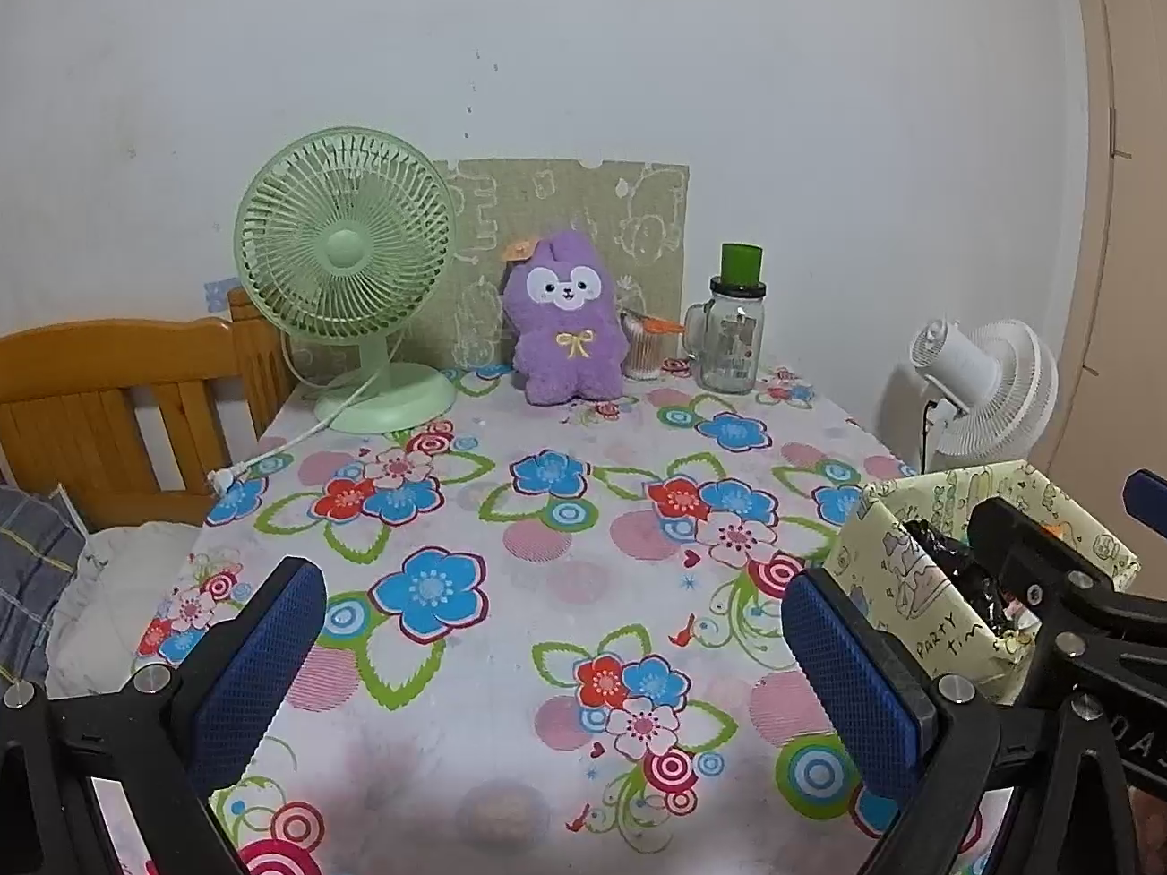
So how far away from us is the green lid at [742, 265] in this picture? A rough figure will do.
about 62 cm
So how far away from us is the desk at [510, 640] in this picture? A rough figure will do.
about 33 cm
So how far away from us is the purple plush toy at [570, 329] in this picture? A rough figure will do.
about 64 cm
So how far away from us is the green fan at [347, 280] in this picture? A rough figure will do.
about 47 cm
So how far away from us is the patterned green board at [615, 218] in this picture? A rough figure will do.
about 71 cm
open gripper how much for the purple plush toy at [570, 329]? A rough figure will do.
about 12 cm
